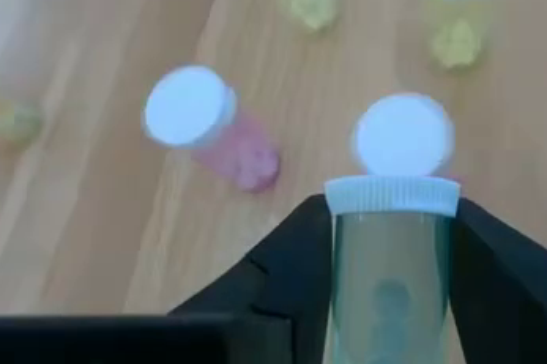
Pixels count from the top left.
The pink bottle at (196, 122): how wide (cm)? 2.4 centimetres.
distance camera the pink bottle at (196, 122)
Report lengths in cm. 15.4 centimetres.
